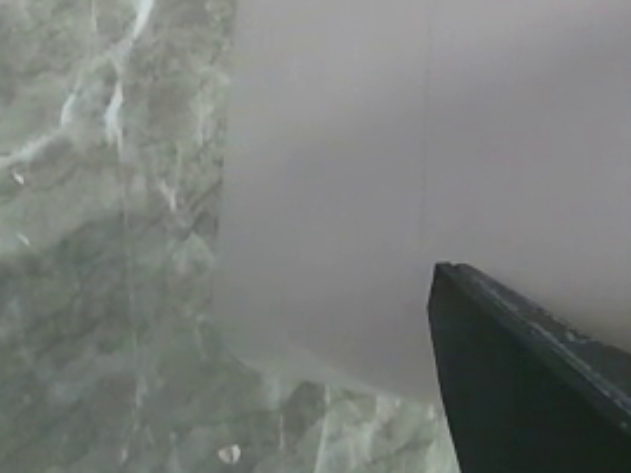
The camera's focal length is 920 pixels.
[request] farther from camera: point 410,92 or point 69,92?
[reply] point 69,92
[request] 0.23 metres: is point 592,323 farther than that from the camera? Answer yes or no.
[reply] no
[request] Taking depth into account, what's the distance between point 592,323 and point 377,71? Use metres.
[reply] 0.084 metres
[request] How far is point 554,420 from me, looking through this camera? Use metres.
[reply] 0.103 metres
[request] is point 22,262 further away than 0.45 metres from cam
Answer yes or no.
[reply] no
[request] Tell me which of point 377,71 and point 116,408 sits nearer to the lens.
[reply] point 377,71
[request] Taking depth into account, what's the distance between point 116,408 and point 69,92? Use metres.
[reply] 0.106 metres
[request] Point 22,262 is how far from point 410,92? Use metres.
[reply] 0.165 metres
